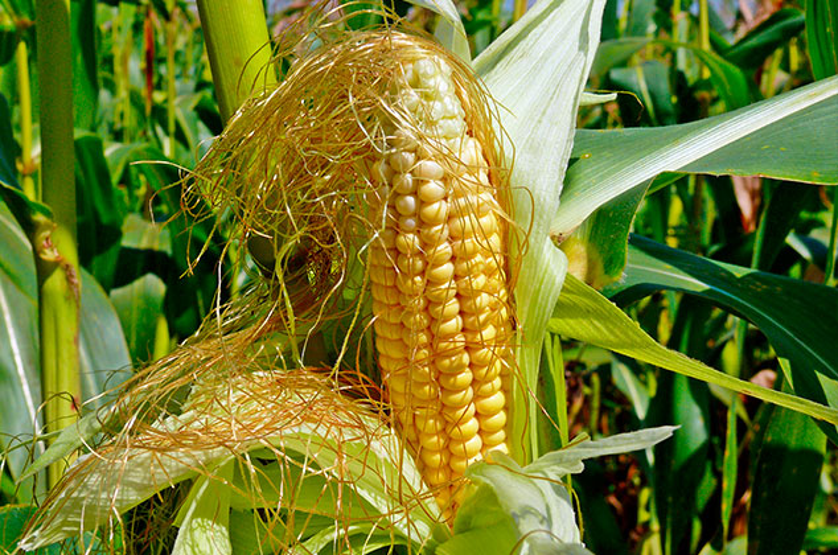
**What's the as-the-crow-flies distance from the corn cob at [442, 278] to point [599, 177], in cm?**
About 9.2 centimeters apart.

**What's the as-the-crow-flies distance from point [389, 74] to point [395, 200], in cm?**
About 4.7 centimeters apart.

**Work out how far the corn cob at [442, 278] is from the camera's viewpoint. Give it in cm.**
About 41.2 centimeters from the camera.

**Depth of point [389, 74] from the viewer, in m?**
Maybe 0.415 meters.

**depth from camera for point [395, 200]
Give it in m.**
Depth: 0.408 meters.

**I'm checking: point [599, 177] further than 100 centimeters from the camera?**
No.

